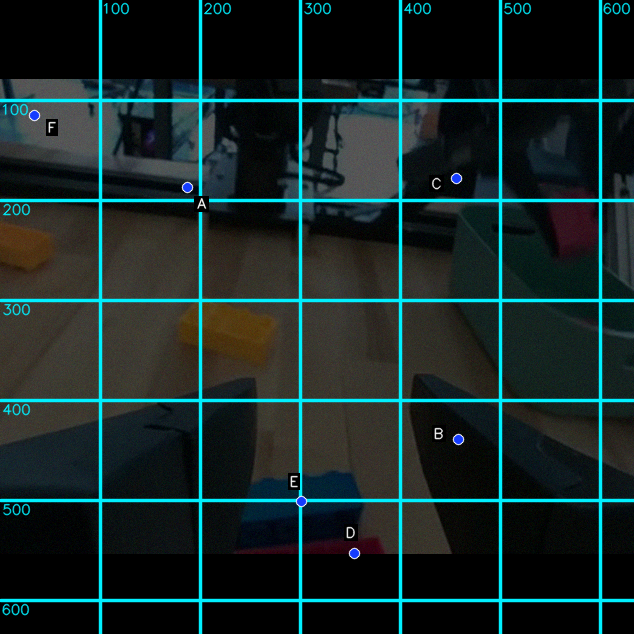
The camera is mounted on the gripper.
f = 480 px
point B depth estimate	8.3 centimetres
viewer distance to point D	20.6 centimetres
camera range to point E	21.4 centimetres
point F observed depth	334.8 centimetres
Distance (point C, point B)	27.7 centimetres
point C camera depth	32.6 centimetres
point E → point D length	3.1 centimetres
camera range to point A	56.0 centimetres
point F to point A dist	362.1 centimetres
